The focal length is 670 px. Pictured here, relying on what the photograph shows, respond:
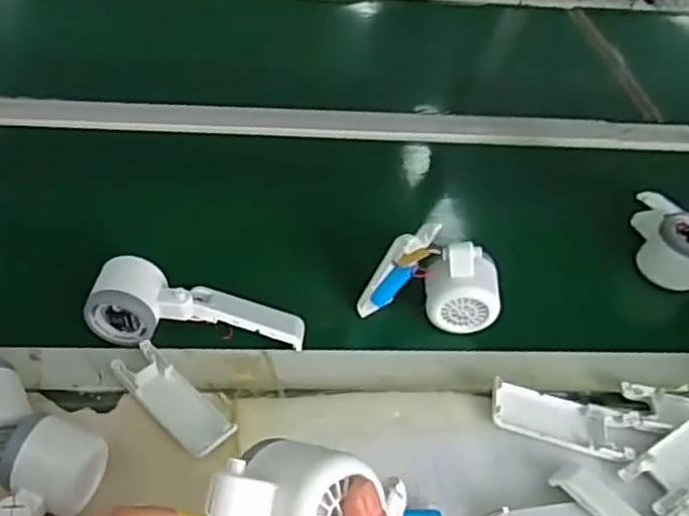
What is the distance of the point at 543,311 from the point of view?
79.6cm

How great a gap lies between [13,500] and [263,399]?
20.2 centimetres

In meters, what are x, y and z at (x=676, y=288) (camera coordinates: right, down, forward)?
(0.294, 0.034, 0.716)

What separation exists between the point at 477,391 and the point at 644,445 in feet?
0.396

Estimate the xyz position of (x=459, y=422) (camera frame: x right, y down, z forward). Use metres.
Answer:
(0.081, 0.128, 0.541)

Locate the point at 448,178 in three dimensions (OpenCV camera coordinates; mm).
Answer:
(107, -87, 834)

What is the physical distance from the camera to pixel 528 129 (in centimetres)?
87.5

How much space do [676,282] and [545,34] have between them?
481 millimetres

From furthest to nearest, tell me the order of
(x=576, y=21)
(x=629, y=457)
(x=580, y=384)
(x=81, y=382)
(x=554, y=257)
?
(x=576, y=21), (x=554, y=257), (x=580, y=384), (x=629, y=457), (x=81, y=382)

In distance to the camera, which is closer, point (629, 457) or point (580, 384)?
point (629, 457)

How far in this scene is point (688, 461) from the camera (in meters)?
0.551

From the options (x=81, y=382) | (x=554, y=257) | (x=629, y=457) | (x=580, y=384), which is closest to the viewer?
(x=81, y=382)

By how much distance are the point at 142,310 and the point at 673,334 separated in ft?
1.650

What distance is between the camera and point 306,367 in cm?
54.6

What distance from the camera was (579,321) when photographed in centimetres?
77.5

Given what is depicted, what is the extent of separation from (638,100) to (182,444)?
28.44 inches

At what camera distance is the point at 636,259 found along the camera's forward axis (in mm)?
728

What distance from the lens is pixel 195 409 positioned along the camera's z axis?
486mm

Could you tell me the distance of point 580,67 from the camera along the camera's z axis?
3.322 feet

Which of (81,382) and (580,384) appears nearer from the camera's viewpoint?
(81,382)

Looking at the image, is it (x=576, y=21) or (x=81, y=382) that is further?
(x=576, y=21)

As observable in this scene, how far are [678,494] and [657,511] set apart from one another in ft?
0.070

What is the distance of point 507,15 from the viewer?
1.072 m
